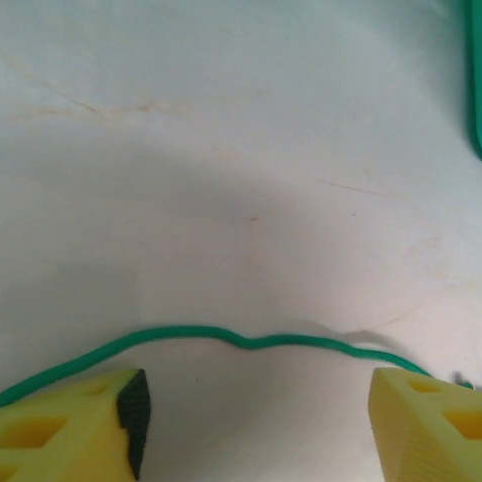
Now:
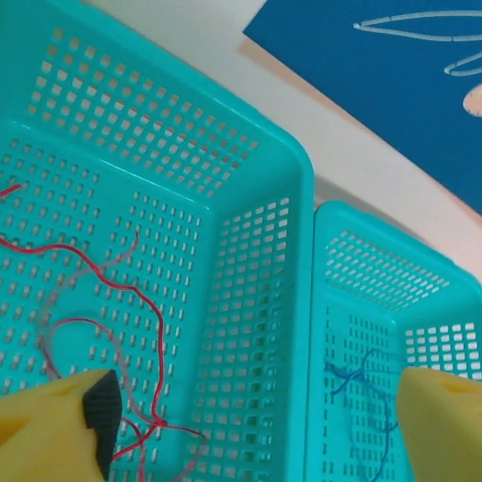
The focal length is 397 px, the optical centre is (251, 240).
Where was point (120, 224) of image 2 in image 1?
out of view
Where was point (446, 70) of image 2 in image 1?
out of view
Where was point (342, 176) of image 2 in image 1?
out of view
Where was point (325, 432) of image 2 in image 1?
out of view
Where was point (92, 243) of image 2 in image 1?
out of view
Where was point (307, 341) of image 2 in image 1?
out of view
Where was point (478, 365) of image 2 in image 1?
out of view
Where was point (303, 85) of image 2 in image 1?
out of view
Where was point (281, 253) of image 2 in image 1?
out of view
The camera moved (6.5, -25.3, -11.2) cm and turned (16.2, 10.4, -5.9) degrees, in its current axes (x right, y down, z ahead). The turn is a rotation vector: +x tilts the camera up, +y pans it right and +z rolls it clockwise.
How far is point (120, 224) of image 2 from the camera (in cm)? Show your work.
Match in image 1: out of view, so can't triangulate
Depth ≈ 32.3 cm
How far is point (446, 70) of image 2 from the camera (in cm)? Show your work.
Match in image 1: out of view, so can't triangulate
Depth ≈ 30.6 cm
